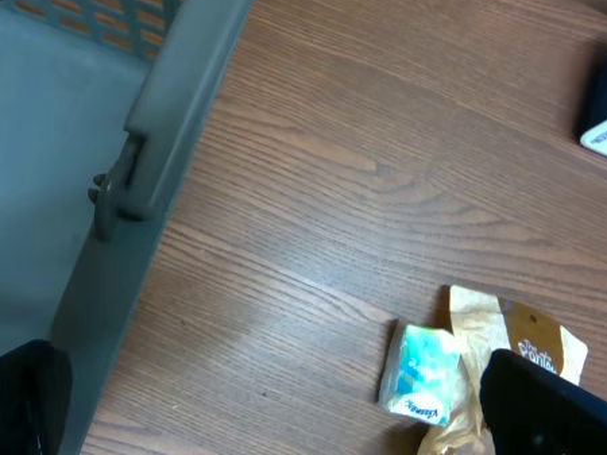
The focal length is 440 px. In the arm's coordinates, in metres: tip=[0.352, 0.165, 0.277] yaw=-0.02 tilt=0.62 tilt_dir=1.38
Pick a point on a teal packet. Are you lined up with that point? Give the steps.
Teal packet: at (421, 367)
Where the gripper would land if it went straight down: (227, 305)
Gap right in the image ≈ 0.155 m
Gap up in the image ≈ -0.048 m
Image right, in the arm's axes = (cos(yaw), sin(yaw)) = (cos(-0.02), sin(-0.02)) = (1.000, -0.020)
Image up, in the arm's axes = (-sin(yaw), cos(yaw)) = (0.020, 1.000)
Move = gap right × image right + gap up × image up = 0.155 × (1.000, -0.020) + (-0.048) × (0.020, 1.000) = (0.154, -0.051) m
Goal = tip + move = (0.352, 0.165) + (0.154, -0.051) = (0.506, 0.114) m
Distance to move = √(0.154² + (-0.051)²) = 0.162 m
Lined up (within 0.02 m)? 0.162 ≥ 0.02, so no
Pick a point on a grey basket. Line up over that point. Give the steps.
Grey basket: at (4, 62)
Where the gripper would land if it went straight down: (227, 305)
Gap right in the image ≈ -0.185 m
Gap up in the image ≈ 0.189 m
Image right, in the arm's axes = (cos(yaw), sin(yaw)) = (cos(-0.02), sin(-0.02)) = (1.000, -0.020)
Image up, in the arm's axes = (-sin(yaw), cos(yaw)) = (0.020, 1.000)
Move = gap right × image right + gap up × image up = -0.185 × (1.000, -0.020) + 0.189 × (0.020, 1.000) = (-0.181, 0.193) m
Goal = tip + move = (0.352, 0.165) + (-0.181, 0.193) = (0.171, 0.358) m
Distance to move = √((-0.181)² + 0.193²) = 0.265 m
Lined up to begin with (within 0.02 m)? 0.265 ≥ 0.02, so no
